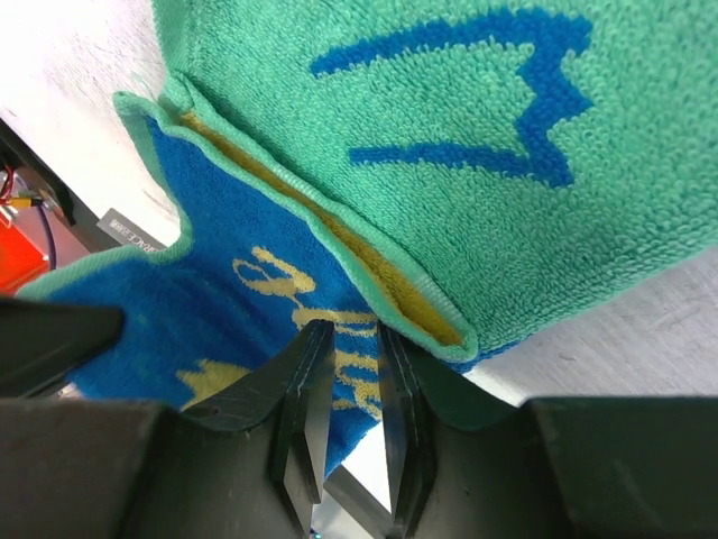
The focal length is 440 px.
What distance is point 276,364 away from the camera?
100 millimetres

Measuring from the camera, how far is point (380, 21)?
0.08 m

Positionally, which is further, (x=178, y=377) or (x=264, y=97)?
(x=178, y=377)

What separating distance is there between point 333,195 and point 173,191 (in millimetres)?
75

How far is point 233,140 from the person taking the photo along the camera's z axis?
12.3 cm

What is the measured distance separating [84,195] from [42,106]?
85 mm

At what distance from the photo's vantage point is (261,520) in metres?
0.06

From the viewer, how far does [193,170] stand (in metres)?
0.14

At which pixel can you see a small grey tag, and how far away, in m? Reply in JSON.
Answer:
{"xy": [129, 230], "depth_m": 0.306}

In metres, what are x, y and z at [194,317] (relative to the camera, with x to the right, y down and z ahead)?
(-0.064, 0.020, 0.175)

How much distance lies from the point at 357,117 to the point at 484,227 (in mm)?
37

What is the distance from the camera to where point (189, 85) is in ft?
0.40

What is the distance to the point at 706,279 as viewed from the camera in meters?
0.08

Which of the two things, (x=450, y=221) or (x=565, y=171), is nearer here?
(x=565, y=171)

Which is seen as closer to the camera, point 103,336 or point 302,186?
point 302,186

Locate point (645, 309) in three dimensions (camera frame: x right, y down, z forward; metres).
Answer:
(0.058, 0.008, 0.088)

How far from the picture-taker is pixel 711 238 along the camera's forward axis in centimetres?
6.4

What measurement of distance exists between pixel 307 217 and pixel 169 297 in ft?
0.27
